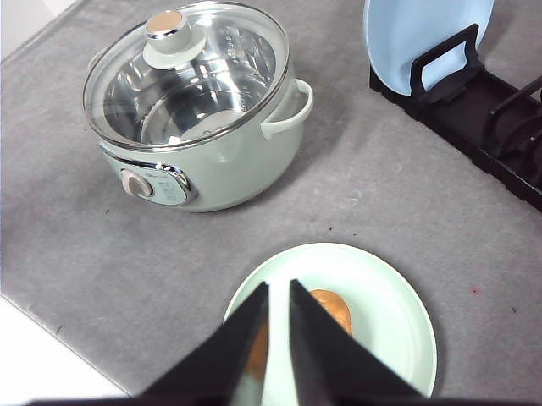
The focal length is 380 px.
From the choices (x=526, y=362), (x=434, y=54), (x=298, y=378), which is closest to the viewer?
(x=298, y=378)

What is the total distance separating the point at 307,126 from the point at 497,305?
12.39 inches

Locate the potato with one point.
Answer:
(334, 312)

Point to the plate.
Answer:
[397,296]

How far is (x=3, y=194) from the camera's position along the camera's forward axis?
0.568 metres

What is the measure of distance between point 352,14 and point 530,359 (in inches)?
22.22

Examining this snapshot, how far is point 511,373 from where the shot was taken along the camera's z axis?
0.339 metres

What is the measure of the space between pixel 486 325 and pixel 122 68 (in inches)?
19.71

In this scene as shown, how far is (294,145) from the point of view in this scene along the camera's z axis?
457 millimetres

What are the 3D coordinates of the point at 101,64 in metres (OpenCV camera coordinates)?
(-0.217, -0.169, 0.473)

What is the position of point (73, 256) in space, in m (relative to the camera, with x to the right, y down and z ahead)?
(-0.259, 0.070, 0.487)

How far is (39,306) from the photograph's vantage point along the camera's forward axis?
1.501 ft

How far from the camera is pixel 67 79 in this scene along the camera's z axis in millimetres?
695

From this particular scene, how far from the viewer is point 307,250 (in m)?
0.414

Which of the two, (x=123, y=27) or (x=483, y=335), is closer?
(x=483, y=335)

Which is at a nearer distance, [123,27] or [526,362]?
[526,362]

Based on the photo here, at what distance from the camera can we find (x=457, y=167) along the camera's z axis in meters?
0.460

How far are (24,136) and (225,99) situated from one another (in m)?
0.351

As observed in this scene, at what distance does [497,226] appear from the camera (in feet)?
1.356
